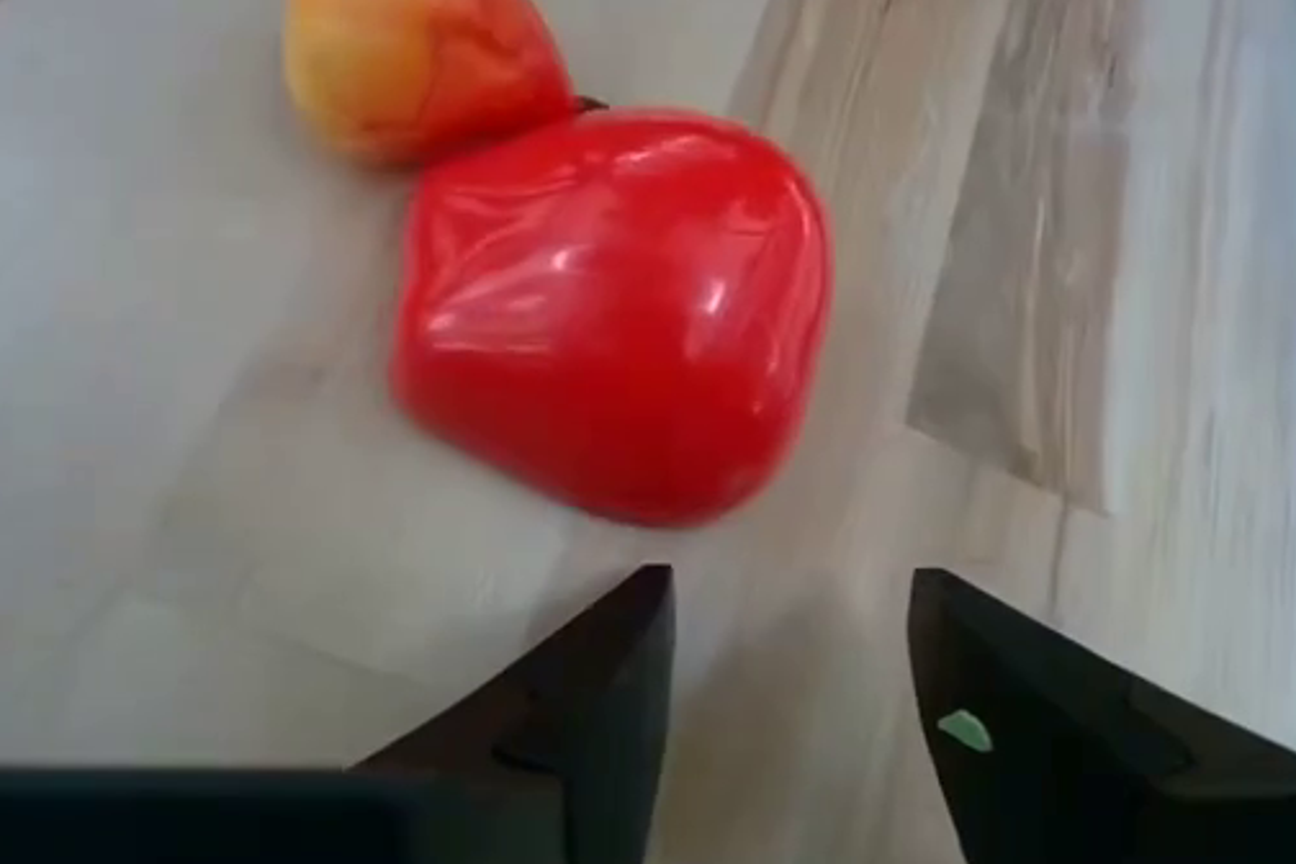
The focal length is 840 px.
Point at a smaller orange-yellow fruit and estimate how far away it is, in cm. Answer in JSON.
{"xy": [417, 65], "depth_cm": 9.5}
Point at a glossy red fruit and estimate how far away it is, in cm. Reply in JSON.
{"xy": [610, 317], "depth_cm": 9.3}
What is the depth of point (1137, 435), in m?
0.146
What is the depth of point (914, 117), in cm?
14.6
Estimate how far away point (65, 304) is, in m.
0.095
